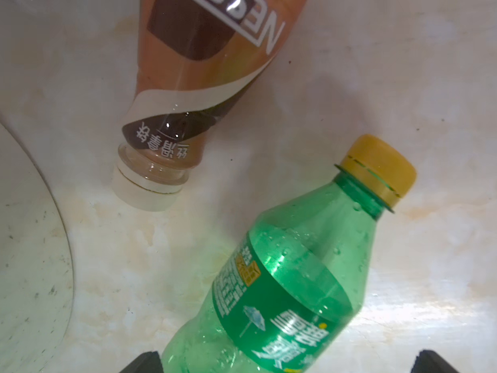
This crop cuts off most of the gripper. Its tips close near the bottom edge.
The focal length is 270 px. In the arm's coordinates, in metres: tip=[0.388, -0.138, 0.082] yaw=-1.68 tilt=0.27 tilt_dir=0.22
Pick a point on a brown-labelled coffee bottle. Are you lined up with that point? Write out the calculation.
Brown-labelled coffee bottle: at (195, 69)
Going straight down, the gripper lands at: (285, 346)
Gap right in the image ≈ -0.034 m
Gap up in the image ≈ 0.099 m
Image right, in the arm's axes = (cos(yaw), sin(yaw)) = (cos(-1.68), sin(-1.68)) = (-0.109, -0.994)
Image up, in the arm's axes = (-sin(yaw), cos(yaw)) = (0.994, -0.109)
Move = gap right · image right + gap up · image up = -0.034 · (-0.109, -0.994) + 0.099 · (0.994, -0.109) = (0.102, 0.023) m
Target = tip + move = (0.388, -0.138) + (0.102, 0.023) = (0.490, -0.115) m
Length of the move = √(0.102² + 0.023²) = 0.105 m
Lined up (within 0.02 m)? 0.105 ≥ 0.02, so no
